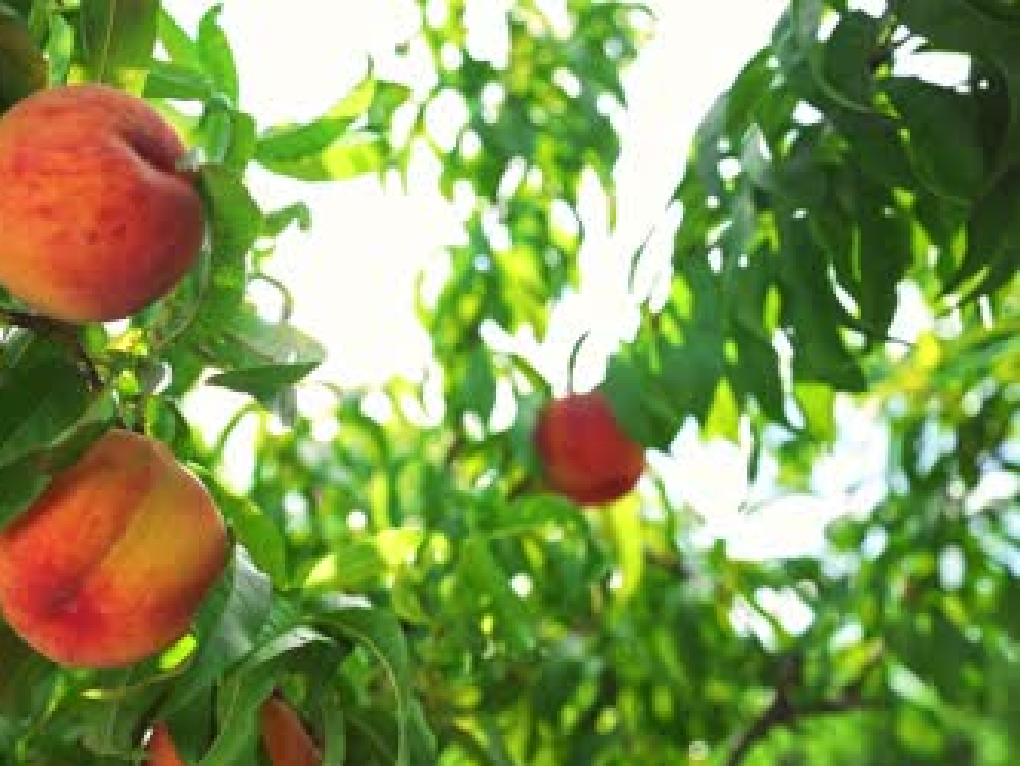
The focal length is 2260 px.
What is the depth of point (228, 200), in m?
0.701
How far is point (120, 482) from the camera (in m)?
0.714
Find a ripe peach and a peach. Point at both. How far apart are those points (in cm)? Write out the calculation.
Ripe peach: at (108, 556), depth ≈ 71.6 cm
Peach: at (84, 203), depth ≈ 67.9 cm
Gap across the image ≈ 10.8 cm
Depth gap = 71.6 − 67.9 = 3.7 cm
Total distance = √(gap across the image² + depth gap²) = √(10.8² + 3.7²) = 11.4 cm
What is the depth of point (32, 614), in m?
0.718
